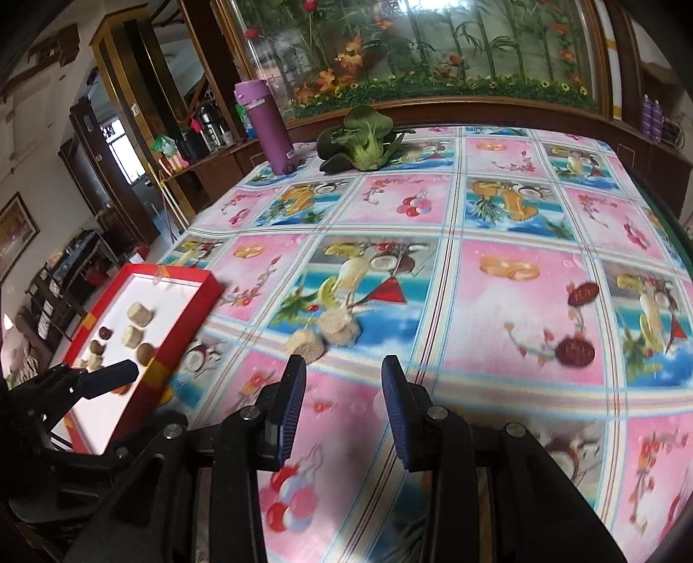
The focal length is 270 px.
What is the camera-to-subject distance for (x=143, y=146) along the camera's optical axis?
1.45m

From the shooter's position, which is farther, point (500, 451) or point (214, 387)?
point (214, 387)

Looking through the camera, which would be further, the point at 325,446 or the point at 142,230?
the point at 142,230

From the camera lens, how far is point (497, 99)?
764mm

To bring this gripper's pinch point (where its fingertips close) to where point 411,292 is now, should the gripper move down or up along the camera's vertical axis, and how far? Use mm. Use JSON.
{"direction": "up", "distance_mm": 37}

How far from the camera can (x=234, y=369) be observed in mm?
198

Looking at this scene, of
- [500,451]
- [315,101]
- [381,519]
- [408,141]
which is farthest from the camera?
[315,101]

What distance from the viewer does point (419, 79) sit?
89.4 centimetres

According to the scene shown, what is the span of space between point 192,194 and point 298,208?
6.558 ft

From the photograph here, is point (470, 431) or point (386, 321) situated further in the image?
point (386, 321)

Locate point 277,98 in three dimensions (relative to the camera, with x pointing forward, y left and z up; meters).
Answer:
(1.167, 0.366, 1.085)

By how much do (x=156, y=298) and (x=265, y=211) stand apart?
0.21 meters

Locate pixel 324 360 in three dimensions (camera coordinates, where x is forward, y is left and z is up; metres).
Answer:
(0.184, 0.014, -0.047)

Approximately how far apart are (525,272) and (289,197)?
0.35 meters

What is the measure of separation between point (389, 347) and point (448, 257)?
3.90 inches

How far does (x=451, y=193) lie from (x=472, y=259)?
0.12m

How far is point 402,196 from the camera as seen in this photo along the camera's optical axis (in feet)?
1.01

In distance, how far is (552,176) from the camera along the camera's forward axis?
26.3 centimetres

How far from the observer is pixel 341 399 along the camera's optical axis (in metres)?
0.16

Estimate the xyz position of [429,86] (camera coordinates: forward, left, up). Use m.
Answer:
(0.900, -0.390, 0.939)

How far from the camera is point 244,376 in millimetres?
191

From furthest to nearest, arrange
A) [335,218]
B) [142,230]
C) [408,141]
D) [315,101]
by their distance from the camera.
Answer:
[142,230], [315,101], [408,141], [335,218]

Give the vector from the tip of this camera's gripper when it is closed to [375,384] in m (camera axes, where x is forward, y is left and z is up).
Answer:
(0.031, -0.019, -0.021)

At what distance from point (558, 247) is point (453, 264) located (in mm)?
112

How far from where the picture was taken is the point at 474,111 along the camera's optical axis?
832 millimetres

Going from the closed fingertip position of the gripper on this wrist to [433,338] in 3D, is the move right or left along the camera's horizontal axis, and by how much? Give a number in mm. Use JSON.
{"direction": "right", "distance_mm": 60}

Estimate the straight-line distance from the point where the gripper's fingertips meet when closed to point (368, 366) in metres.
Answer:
0.05
